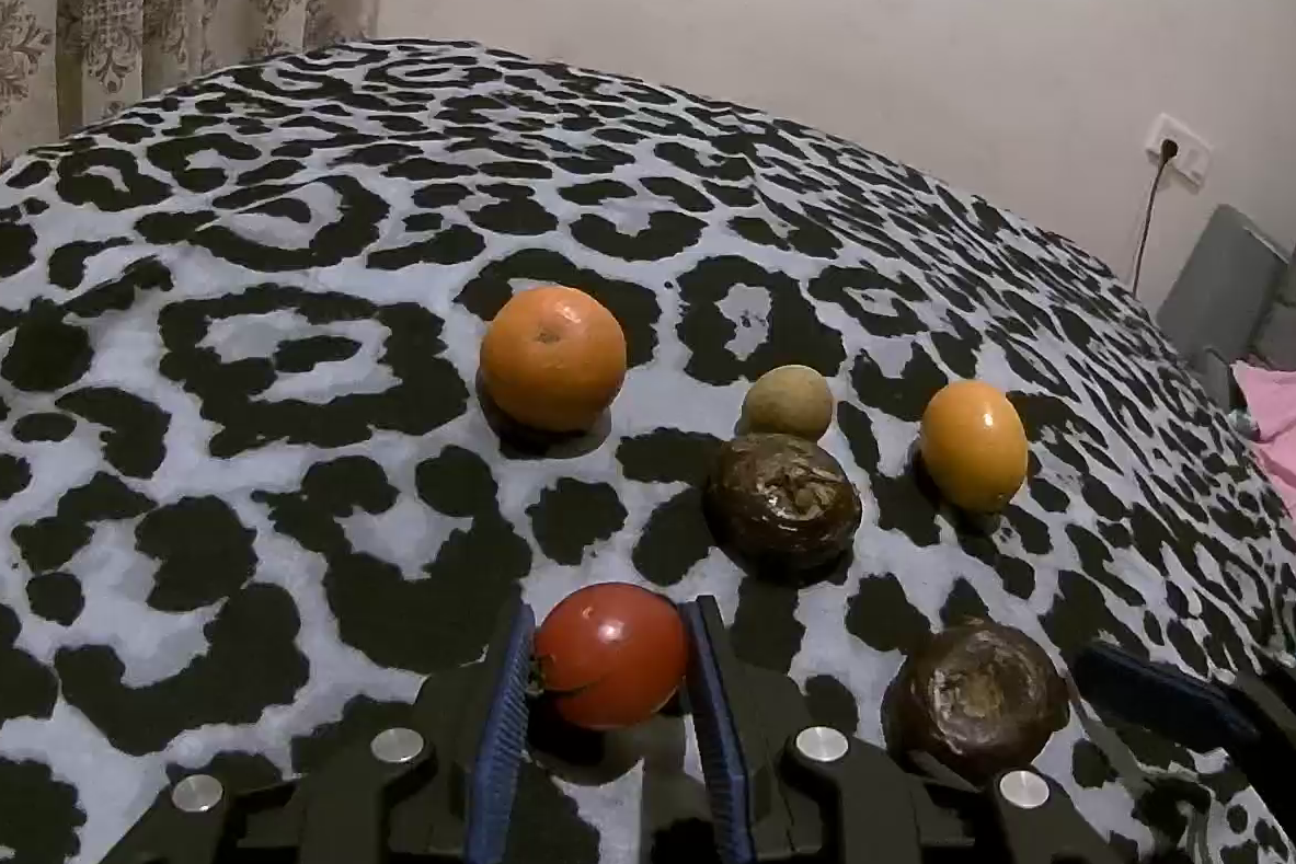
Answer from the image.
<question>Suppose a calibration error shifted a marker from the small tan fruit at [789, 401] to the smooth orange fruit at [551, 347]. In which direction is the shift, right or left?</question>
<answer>left</answer>
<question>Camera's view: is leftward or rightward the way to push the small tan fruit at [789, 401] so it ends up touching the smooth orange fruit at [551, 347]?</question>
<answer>leftward</answer>
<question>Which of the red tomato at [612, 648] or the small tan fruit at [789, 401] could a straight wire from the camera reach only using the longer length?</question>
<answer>the small tan fruit</answer>
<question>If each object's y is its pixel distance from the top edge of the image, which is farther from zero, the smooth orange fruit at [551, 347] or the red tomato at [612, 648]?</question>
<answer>the red tomato</answer>
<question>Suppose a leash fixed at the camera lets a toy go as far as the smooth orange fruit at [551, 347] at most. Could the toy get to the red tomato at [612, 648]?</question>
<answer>yes</answer>
